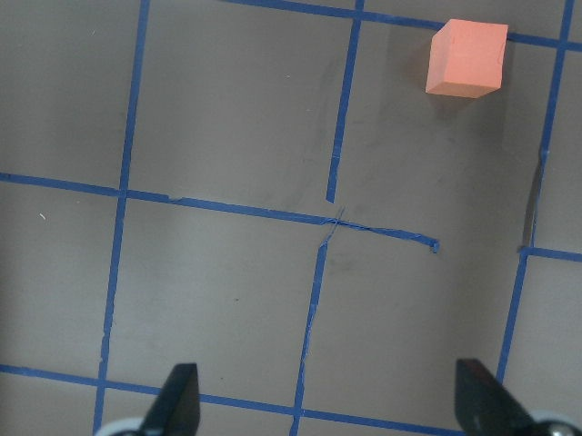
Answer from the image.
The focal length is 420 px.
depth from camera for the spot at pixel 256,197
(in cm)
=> 49.6cm.
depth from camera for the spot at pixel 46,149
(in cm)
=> 49.5cm.
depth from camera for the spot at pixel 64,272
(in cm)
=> 50.9cm.
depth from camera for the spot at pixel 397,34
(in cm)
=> 47.6cm.
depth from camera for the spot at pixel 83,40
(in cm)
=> 48.3cm.
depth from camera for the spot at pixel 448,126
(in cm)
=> 48.5cm.
